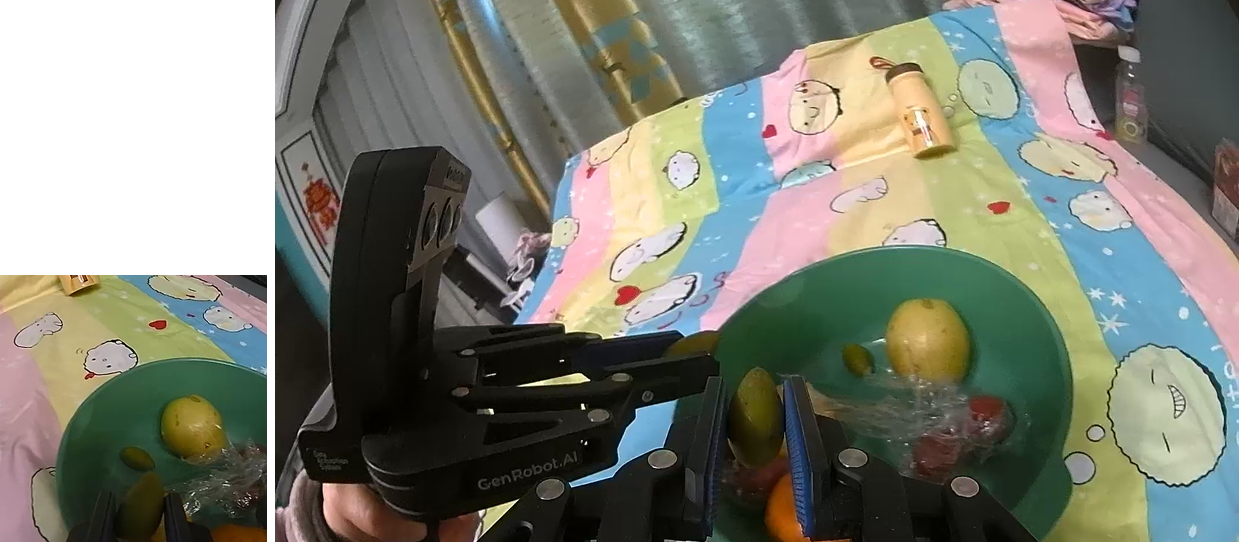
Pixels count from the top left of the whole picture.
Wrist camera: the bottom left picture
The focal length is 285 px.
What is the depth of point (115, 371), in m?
0.33
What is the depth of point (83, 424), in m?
0.20
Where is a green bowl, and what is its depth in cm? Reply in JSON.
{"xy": [91, 424], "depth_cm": 20.8}
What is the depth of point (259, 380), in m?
0.23
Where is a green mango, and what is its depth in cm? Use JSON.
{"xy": [142, 505], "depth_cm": 11.3}
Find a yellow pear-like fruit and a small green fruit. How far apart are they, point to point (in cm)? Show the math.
Yellow pear-like fruit: at (191, 426), depth ≈ 22.6 cm
Small green fruit: at (136, 457), depth ≈ 24.5 cm
Difference in the image plane ≈ 5.2 cm
Depth difference = 24.5 − 22.6 = 1.9 cm
Distance = √(difference in the image plane² + depth difference²) = √(5.2² + 1.9²) = 5.5 cm
